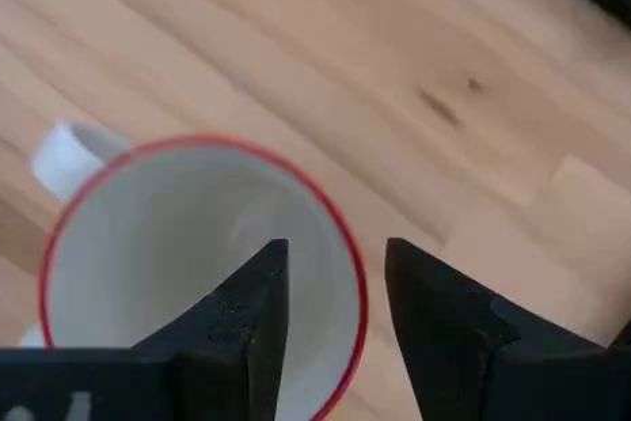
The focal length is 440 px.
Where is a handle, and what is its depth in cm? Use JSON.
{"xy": [79, 147], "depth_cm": 22.3}
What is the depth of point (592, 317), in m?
0.214
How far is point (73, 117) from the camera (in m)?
0.224
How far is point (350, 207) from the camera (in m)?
0.219
